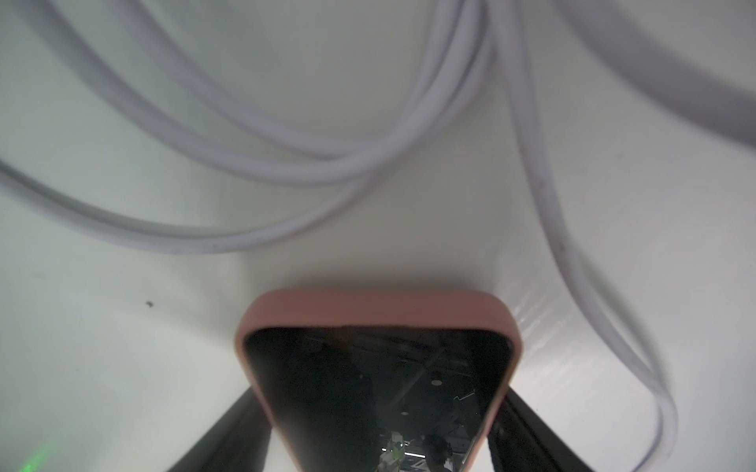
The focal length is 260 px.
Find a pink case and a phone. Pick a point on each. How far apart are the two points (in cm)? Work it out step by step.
Pink case: pixel (289, 307), depth ≈ 6.8 cm
Phone: pixel (379, 372), depth ≈ 7.3 cm
Difference in the image plane ≈ 2.9 cm
Depth difference = 7.3 − 6.8 = 0.5 cm
Total distance = √(difference in the image plane² + depth difference²) = √(2.9² + 0.5²) = 2.9 cm
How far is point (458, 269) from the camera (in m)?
0.076
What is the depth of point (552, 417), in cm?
11.6
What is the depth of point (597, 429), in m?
0.121
